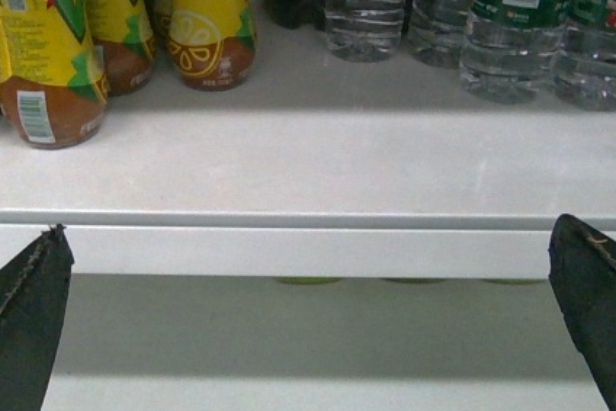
(1) For the next grasp on the white shelf board @ 326,167, shift left or shift right?
Solution: Right
(2) Find the depth of the white shelf board @ 326,167.
Solution: 36 cm
